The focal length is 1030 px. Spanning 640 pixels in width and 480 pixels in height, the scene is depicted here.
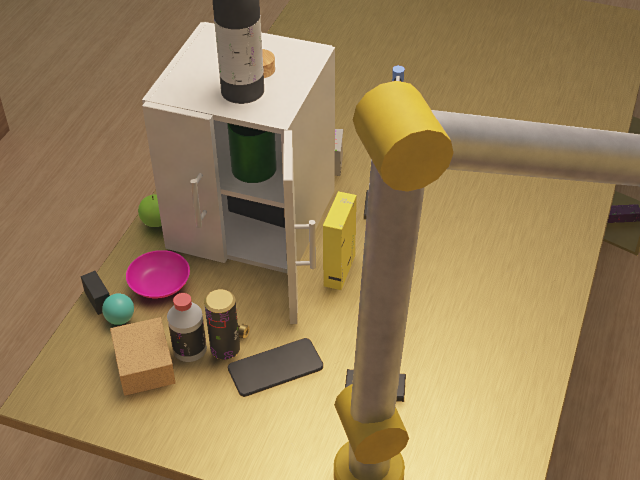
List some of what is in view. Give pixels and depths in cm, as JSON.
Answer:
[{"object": "bottle", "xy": [186, 329], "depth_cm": 175.6}, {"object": "phone", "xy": [275, 367], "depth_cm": 179.7}]

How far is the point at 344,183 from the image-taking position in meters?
2.150

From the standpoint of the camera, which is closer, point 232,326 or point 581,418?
point 232,326

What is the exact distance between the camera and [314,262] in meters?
1.797

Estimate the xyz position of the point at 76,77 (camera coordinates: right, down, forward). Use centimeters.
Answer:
(-93.4, -62.3, 394.4)

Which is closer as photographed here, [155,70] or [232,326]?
[232,326]

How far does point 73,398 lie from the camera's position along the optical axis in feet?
5.787

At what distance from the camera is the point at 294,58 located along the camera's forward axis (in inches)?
73.34

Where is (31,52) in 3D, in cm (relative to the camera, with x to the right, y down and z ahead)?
(-114.1, -74.1, 406.6)

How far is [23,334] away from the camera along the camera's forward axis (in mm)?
3036

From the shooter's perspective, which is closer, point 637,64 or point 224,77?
point 224,77

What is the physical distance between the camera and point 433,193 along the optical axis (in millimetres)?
2126

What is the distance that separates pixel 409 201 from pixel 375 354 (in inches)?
10.92

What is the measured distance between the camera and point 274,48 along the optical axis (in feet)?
6.187

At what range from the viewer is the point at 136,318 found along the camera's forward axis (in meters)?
1.891

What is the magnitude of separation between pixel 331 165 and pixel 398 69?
0.289 meters

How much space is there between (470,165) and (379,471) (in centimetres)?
60.1

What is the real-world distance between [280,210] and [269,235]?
5.6 centimetres
